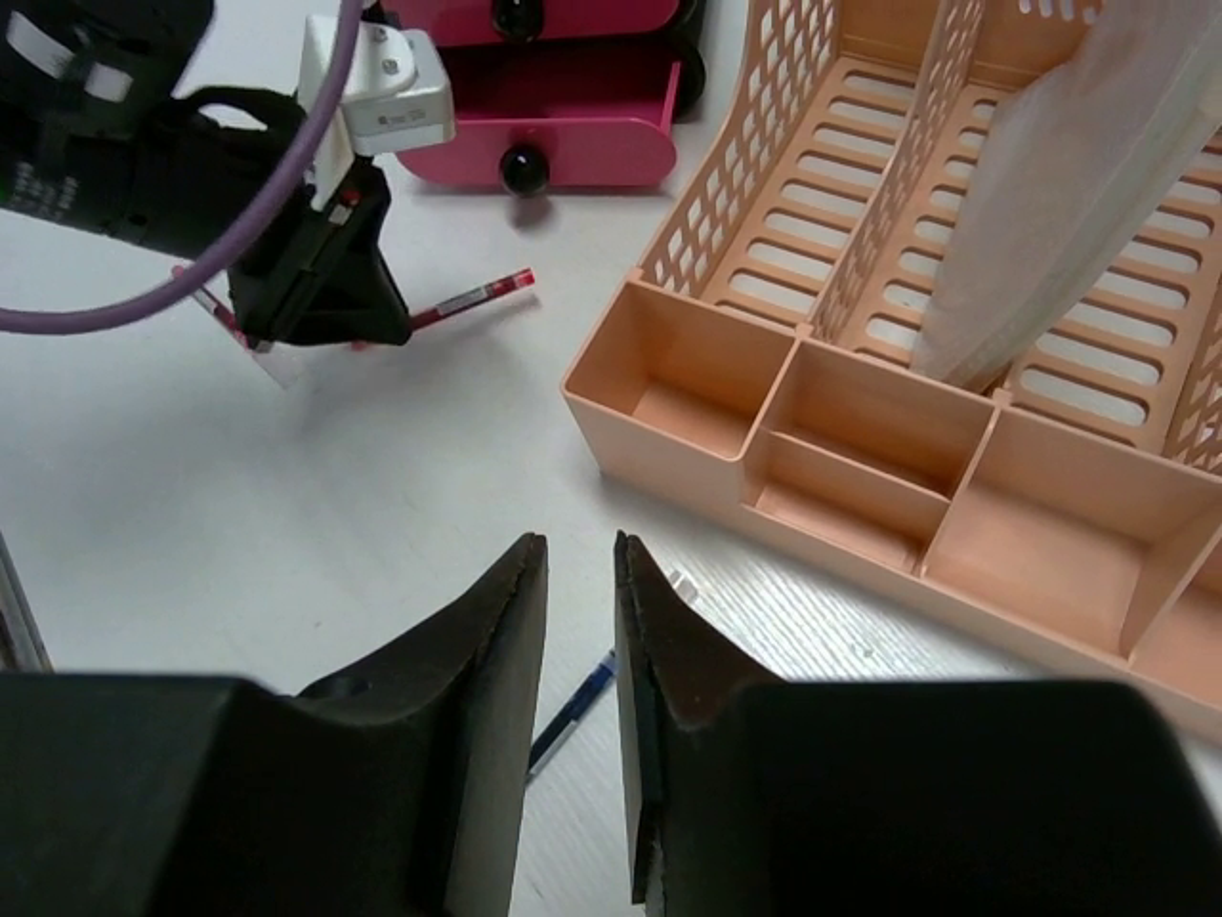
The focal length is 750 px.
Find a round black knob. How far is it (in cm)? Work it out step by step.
Pixel: (524, 167)
Edges: (525, 146), (525, 195)
Size in the image = 195 − 146 = 49 px
Physical size ≈ 2.8 cm
Depth = focal length × physical size / size in the image = 750 × 2.8 / 49 = 42.9 cm
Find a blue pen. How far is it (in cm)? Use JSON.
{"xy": [566, 721], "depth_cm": 34.5}
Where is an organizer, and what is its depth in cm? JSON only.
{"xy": [1041, 511], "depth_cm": 32.4}
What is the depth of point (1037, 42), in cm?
40.7
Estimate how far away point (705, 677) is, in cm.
8.1
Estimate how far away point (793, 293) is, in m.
0.417
